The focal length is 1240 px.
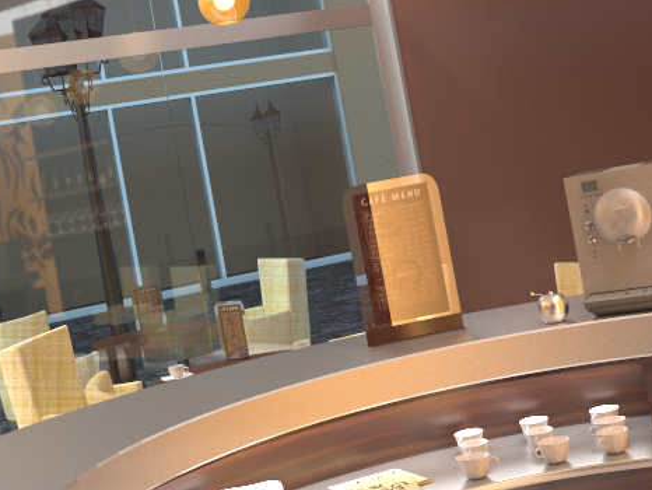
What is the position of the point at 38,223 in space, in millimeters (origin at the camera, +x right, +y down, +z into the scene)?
(-1756, -132, 7524)

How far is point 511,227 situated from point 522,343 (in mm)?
4644

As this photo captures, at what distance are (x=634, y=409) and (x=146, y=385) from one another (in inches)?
197

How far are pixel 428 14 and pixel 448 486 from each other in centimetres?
556

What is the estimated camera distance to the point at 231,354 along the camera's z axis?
6239 mm

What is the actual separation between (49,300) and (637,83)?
369 cm

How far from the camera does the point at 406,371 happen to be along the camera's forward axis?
9.78 feet

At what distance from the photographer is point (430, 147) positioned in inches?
328

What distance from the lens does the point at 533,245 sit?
7.42m

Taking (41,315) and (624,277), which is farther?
(41,315)

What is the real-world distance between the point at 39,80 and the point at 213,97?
1128mm

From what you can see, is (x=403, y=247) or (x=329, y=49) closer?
(x=403, y=247)

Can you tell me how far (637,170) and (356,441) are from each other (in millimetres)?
965

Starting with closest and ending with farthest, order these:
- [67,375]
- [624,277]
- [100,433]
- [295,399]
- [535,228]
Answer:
[100,433] < [295,399] < [624,277] < [67,375] < [535,228]

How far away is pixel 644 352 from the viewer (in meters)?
2.98

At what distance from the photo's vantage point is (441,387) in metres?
3.00

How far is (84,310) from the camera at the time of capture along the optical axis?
7631mm

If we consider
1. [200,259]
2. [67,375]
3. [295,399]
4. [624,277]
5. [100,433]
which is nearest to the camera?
[100,433]

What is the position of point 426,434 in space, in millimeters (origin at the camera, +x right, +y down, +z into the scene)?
(251, 476, 3187)

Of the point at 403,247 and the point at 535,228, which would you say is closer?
the point at 403,247

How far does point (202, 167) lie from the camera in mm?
7952

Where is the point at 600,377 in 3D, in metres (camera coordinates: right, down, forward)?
(0.69, 0.33, 3.19)

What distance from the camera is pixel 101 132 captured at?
7.69 metres
